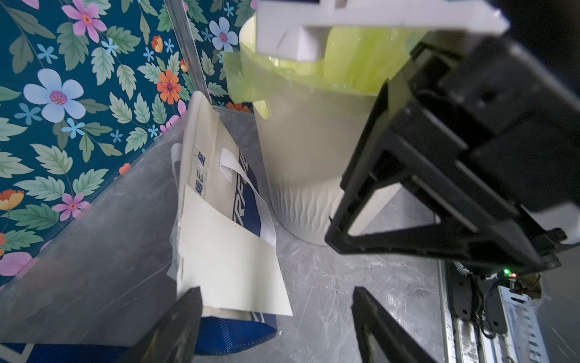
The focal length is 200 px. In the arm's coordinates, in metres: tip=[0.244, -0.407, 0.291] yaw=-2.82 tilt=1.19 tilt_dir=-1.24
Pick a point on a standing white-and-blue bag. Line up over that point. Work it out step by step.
Standing white-and-blue bag: pixel (247, 194)
Spot straight below the gripper: (287, 350)
Error right in the picture ≈ -0.045 m
Error up in the picture ≈ 0.139 m
Picture right, in the arm's axes = (cos(yaw), sin(yaw)) = (cos(-2.82), sin(-2.82)) = (-0.949, -0.316)
Picture up, in the arm's axes = (-sin(yaw), cos(yaw)) = (0.316, -0.949)
Move = error right × picture right + error up × picture up = -0.045 × (-0.949, -0.316) + 0.139 × (0.316, -0.949) = (0.087, -0.118) m
Goal = tip + move = (0.244, -0.407) + (0.087, -0.118) = (0.331, -0.525) m
Length of the move = √(0.087² + (-0.118)²) = 0.147 m
Lined up to begin with (within 0.02 m)? 0.147 ≥ 0.02, so no
